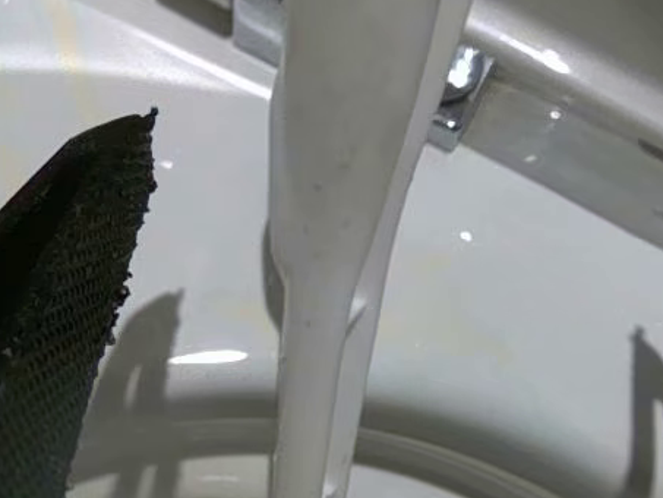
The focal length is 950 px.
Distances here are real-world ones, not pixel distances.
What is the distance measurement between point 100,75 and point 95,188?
111 mm

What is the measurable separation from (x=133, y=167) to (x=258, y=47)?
10.2 centimetres

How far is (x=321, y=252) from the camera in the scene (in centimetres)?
14.8

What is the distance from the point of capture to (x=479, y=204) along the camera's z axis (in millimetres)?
208

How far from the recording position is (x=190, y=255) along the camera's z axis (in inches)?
7.83

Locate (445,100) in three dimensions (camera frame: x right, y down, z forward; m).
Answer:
(0.025, -0.033, 0.203)

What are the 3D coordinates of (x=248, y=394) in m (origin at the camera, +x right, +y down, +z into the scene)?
(-0.017, 0.030, 0.198)

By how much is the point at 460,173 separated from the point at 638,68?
0.172 feet

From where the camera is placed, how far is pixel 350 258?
14.9 cm

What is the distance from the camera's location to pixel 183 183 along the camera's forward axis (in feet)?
0.671

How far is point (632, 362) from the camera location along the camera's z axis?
198 mm

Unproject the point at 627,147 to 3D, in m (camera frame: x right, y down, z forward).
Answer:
(0.060, -0.021, 0.187)

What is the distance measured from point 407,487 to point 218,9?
12.8cm

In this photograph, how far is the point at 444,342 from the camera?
0.196m

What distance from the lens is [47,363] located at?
9.5 centimetres

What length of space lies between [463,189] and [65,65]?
9.2 centimetres

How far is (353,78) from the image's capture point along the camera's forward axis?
4.84 inches
